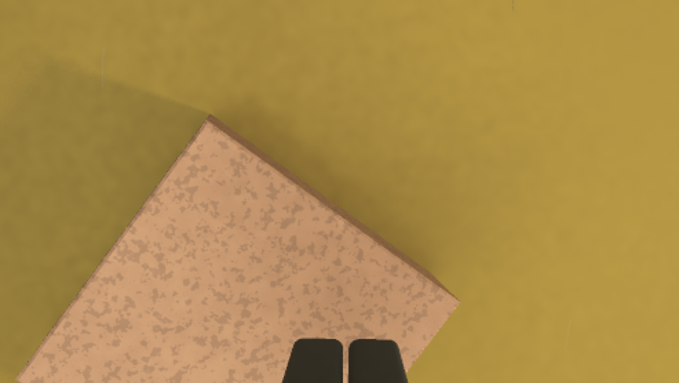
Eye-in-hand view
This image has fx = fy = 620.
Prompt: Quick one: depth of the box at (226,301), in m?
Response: 0.17 meters or so.

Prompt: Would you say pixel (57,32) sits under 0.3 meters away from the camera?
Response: yes

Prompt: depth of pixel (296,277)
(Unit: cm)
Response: I'd estimate 17 centimeters.

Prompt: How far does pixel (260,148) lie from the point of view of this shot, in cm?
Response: It's about 19 centimeters away.

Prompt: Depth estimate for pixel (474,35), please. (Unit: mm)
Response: Roughly 199 millimeters.

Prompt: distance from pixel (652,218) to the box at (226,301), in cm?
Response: The distance is about 16 centimeters.

